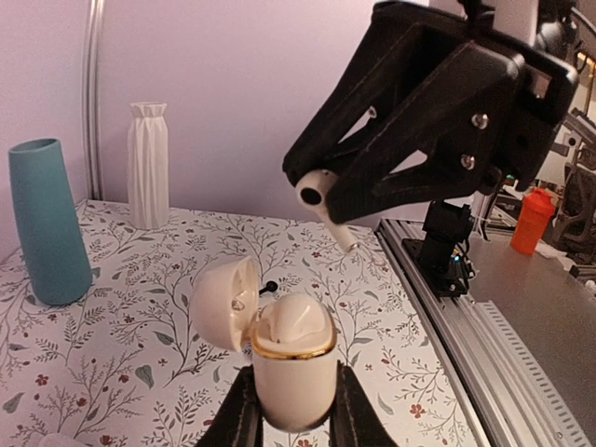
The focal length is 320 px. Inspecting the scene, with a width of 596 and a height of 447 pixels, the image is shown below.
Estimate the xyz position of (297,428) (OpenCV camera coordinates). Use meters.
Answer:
(0.001, 0.054, 0.070)

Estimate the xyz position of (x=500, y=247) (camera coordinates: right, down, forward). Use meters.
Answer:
(0.532, 0.072, 0.704)

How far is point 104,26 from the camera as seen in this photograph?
55.1 cm

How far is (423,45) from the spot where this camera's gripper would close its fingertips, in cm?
12.8

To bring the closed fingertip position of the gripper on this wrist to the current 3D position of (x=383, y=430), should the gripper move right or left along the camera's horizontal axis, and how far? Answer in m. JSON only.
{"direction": "right", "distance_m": 0.020}

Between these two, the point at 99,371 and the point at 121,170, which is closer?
the point at 99,371

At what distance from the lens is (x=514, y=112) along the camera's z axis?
0.099 m

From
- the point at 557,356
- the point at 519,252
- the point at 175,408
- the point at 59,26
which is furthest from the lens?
the point at 519,252

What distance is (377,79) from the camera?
3.97 inches

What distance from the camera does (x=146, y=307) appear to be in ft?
1.266

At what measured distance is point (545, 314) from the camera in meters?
0.451

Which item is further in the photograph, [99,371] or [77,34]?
[77,34]

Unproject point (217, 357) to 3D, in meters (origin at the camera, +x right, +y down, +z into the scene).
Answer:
(-0.089, 0.158, 0.334)

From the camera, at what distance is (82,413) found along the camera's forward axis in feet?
0.735

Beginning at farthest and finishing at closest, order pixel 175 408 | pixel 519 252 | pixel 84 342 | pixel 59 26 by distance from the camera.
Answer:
pixel 519 252, pixel 59 26, pixel 84 342, pixel 175 408

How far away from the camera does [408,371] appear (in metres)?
0.340

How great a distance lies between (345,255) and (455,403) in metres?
0.341

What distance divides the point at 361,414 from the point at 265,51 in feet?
2.212

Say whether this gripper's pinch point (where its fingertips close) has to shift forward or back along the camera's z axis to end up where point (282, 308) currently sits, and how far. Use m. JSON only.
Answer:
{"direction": "back", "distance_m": 0.017}

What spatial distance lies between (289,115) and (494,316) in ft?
1.841

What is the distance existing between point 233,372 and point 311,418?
0.284m

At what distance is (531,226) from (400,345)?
0.559 metres

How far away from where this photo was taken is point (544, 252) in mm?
698

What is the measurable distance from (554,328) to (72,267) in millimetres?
770

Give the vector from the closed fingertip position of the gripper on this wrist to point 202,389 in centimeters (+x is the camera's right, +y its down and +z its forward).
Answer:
(-9.6, 12.5, 19.5)

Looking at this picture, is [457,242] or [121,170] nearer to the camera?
[457,242]

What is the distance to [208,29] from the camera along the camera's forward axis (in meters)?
0.577
